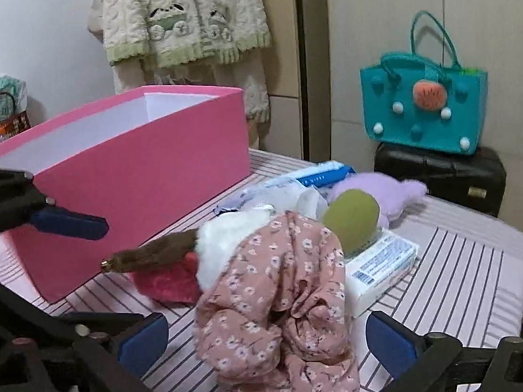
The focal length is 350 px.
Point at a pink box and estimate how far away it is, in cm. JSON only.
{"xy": [136, 159], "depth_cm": 28.1}
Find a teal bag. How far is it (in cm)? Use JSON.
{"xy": [435, 123], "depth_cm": 72.6}
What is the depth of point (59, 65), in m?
1.15
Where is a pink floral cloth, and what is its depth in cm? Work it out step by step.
Location: (272, 323)
Edges: (195, 329), (344, 310)
Size in the image = sqrt((344 - 195)**2 + (329 - 310)**2) = 150 px
True size ~ 7.5 cm
Distance from the camera = focal length * true size / size in the image = 350 * 7.5 / 150 = 17.5 cm
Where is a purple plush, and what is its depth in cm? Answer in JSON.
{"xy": [393, 193], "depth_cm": 30.5}
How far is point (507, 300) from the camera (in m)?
0.23
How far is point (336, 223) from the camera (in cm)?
25.0
